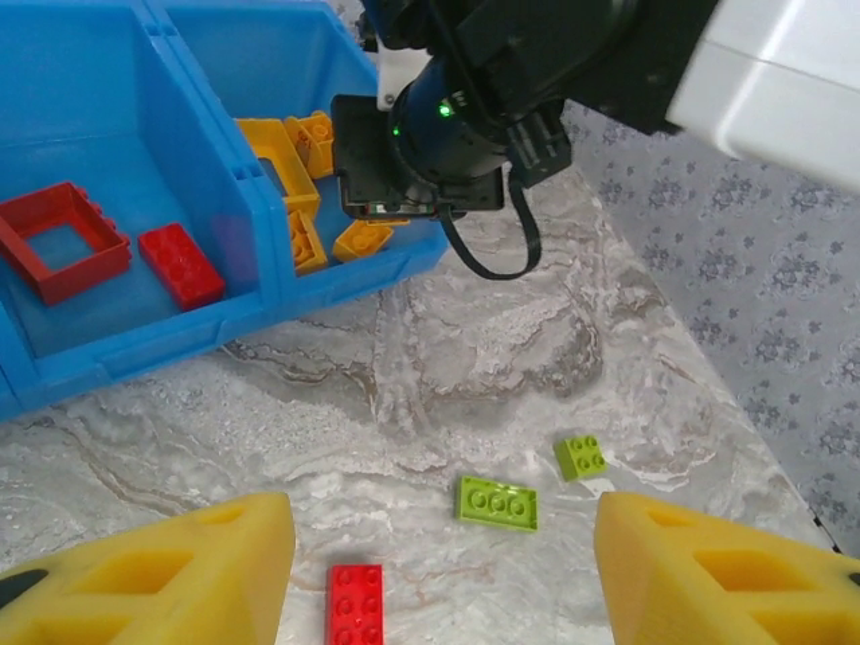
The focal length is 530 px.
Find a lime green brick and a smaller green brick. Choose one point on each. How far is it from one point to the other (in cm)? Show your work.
Lime green brick: at (497, 501), depth: about 39.4 cm
Smaller green brick: at (581, 457), depth: about 43.1 cm
Offset across the image: about 7.6 cm
Depth offset = 43.1 - 39.4 = 3.7 cm
Distance = sqrt(offset across the image^2 + depth offset^2) = sqrt(7.6^2 + 3.7^2) = 8.5 cm
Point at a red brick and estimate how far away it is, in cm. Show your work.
Position in the image: (355, 605)
Opposite edges: (327, 604), (383, 604)
Span in the image = 383 - 327 = 56 px
Physical span: about 3.3 cm
Depth = focal length * physical span / span in the image = 530 * 3.3 / 56 = 31.2 cm
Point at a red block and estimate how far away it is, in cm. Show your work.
Position in the image: (182, 265)
Opposite edges: (163, 280), (202, 251)
Span in the image = sqrt((202 - 163)^2 + (280 - 251)^2) = 49 px
Physical span: about 3.5 cm
Depth = focal length * physical span / span in the image = 530 * 3.5 / 49 = 37.9 cm
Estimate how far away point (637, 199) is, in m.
0.712
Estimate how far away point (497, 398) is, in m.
0.453
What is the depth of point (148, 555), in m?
0.070
